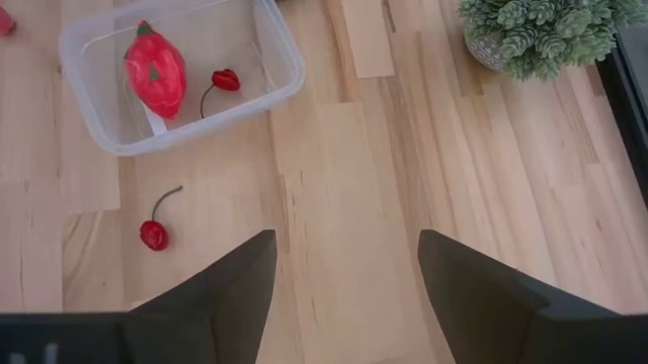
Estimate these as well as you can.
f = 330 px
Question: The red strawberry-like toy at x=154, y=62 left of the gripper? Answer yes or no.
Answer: Yes.

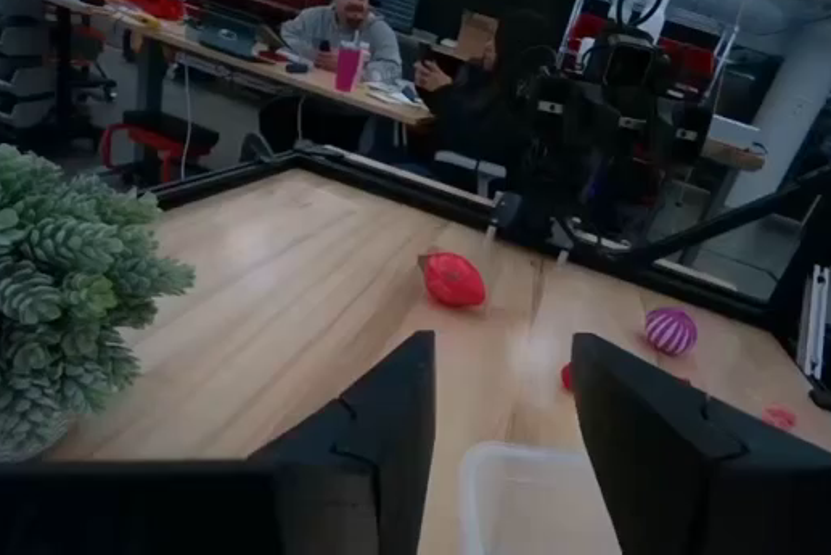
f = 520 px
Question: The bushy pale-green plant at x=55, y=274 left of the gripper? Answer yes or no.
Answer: Yes.

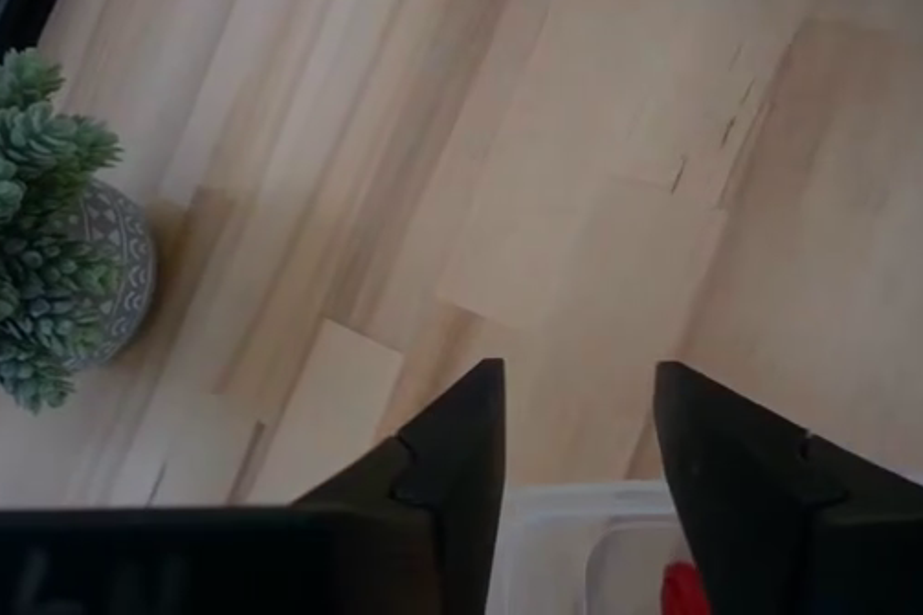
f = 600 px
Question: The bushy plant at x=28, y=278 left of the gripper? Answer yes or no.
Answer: Yes.

